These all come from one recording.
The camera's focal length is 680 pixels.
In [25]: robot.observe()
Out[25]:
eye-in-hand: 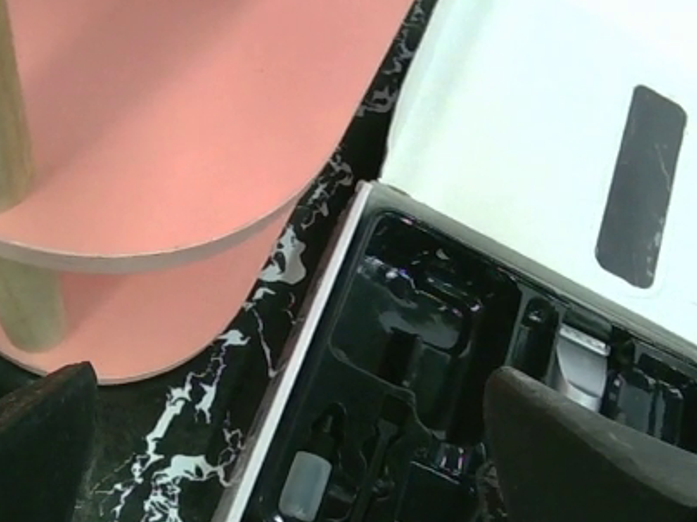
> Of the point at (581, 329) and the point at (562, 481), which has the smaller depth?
the point at (562, 481)
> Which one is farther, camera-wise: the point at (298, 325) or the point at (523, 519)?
the point at (298, 325)
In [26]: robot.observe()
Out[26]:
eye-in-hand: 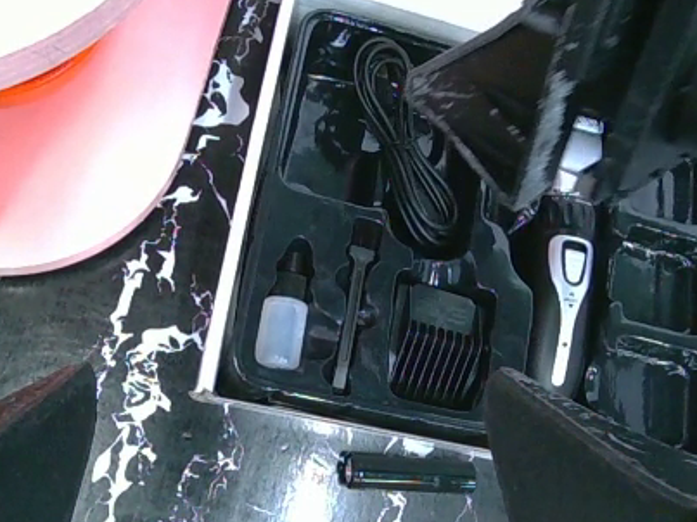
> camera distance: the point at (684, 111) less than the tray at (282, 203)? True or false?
true
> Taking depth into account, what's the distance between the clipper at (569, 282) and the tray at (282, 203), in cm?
14.9 centimetres
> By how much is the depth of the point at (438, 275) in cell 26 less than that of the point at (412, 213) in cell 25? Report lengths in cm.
7.3 centimetres
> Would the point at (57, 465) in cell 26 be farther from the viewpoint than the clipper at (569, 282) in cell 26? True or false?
false
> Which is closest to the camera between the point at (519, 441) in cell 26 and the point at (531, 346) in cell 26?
the point at (519, 441) in cell 26
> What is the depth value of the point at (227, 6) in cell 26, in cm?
36.0 centimetres
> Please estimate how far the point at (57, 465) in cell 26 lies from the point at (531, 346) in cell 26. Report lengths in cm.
26.2 centimetres
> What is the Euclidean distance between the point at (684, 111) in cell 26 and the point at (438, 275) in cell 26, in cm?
14.8 centimetres
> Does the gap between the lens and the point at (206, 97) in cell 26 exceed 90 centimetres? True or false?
false
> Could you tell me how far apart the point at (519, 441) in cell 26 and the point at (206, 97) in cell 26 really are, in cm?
29.9 centimetres
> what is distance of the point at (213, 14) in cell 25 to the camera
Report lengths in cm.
23.3 centimetres
